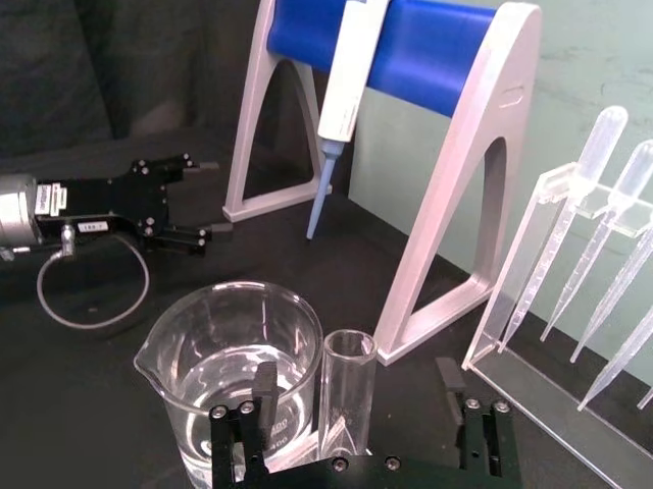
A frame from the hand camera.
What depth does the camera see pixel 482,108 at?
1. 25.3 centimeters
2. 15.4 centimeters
1
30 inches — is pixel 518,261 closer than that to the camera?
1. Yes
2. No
1
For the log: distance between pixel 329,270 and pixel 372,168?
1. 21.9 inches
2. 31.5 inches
1
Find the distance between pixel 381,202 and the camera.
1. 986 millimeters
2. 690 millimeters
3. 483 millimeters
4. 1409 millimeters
1
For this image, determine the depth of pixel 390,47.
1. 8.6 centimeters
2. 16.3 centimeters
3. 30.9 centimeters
3
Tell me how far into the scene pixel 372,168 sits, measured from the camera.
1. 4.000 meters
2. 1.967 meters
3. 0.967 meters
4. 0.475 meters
3
